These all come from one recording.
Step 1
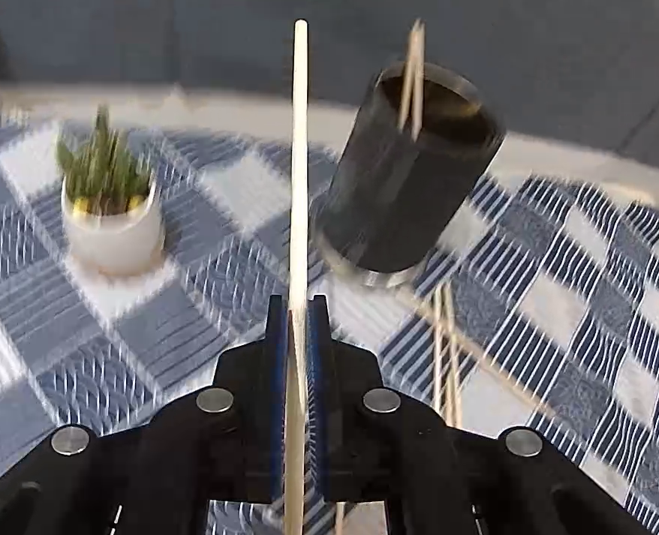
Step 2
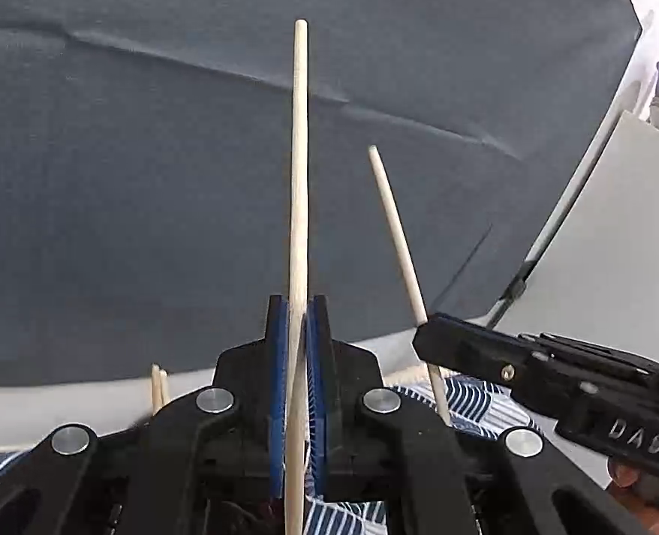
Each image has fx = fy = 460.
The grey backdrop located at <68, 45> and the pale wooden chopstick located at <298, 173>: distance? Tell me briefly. Best guess: 16.1 cm.
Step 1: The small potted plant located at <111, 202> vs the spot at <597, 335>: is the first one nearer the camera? Yes.
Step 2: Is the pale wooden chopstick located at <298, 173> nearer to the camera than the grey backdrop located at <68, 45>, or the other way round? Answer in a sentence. The pale wooden chopstick is nearer the lens.
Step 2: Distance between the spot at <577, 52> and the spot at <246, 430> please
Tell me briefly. Best guess: 63.5 cm.
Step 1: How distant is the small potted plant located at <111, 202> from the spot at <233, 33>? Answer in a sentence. It's about 23.9 cm.
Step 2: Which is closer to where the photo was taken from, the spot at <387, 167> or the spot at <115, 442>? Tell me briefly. The spot at <115, 442>, it seems.
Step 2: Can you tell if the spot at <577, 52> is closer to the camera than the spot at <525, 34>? No.
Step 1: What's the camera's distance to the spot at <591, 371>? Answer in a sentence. I'd say 42.2 cm.
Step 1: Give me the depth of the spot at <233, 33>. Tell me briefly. Looks like 42.3 cm.
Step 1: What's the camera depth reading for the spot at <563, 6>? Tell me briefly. Estimated at 42.5 cm.
